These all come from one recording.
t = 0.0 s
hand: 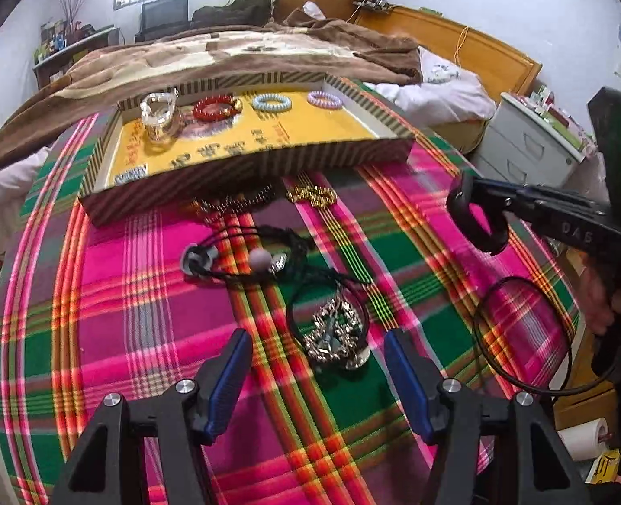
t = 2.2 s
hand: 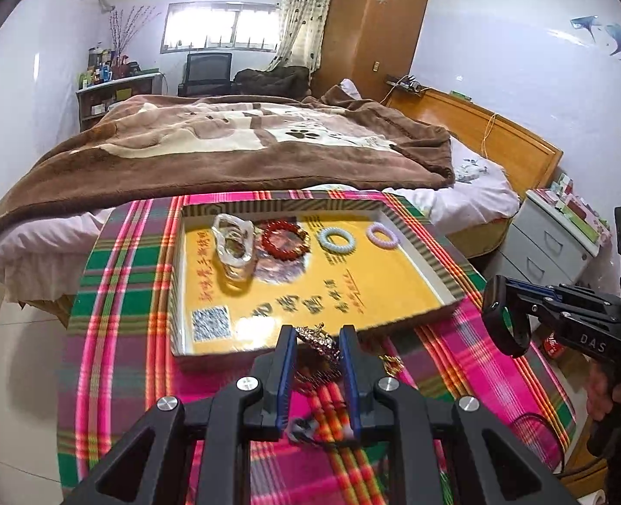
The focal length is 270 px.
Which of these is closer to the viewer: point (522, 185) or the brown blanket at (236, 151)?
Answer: the brown blanket at (236, 151)
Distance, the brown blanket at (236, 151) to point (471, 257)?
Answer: 1001 mm
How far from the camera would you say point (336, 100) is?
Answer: 1718 mm
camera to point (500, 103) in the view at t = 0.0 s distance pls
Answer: 709 mm
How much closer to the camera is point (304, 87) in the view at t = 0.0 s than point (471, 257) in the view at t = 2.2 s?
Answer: 619 mm
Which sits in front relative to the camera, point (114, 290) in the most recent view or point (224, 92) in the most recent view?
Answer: point (114, 290) in the most recent view
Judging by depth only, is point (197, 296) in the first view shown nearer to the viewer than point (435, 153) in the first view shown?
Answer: yes
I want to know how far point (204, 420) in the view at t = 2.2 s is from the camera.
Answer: 60 mm
